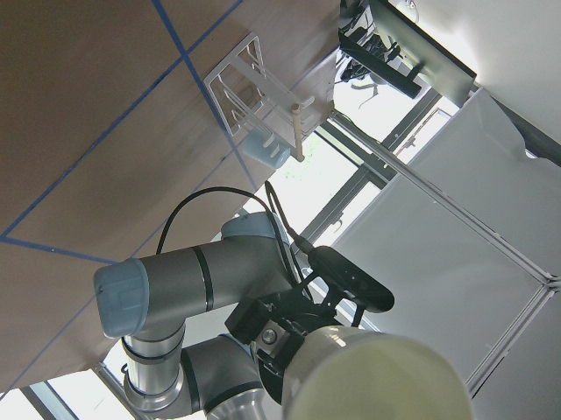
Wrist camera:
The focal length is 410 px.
Which lies at a shorter distance from the camera: the spot at (x=310, y=53) or the spot at (x=250, y=174)? Format: JSON
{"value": "spot at (x=310, y=53)"}
Report the depth value at the spot at (x=175, y=101). Report lengths in inches. Format: JSON
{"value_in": 28.1}
How far does the camera sit from the spot at (x=241, y=138), in inches? Format: JSON
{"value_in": 40.3}
distance camera the spot at (x=41, y=149)
Report lengths in inches. Format: JSON
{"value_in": 21.7}
In this picture, how far from the camera is the spot at (x=204, y=216), in inches? Format: JSON
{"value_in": 47.1}
Please report the distance between the lens and the spot at (x=116, y=318). Report lengths in inches. Format: JSON
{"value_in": 15.8}
